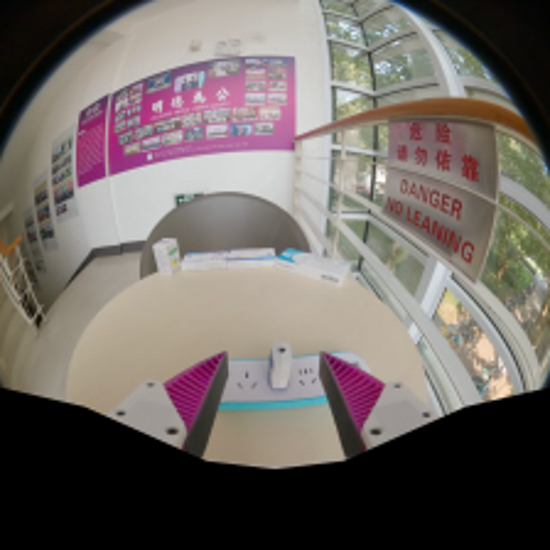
Operator: Relative to the camera, is point x=283, y=354 nearer than point x=421, y=369? Reply YES or NO.
Robot: YES
Operator: How far away does point x=448, y=300 sit from the point where this was shot? Roughly is fine.
Robot: 1.2 meters
Operator: Compare the depth of point x=443, y=322 and point x=178, y=187. Which is farther?
Robot: Point x=178, y=187
Operator: Say how far point x=443, y=322 is from point x=178, y=187. Roughly is fine.
Robot: 2.8 meters
Operator: how far point x=165, y=163 from point x=448, y=300
Roughly is fine.
Robot: 2.9 meters
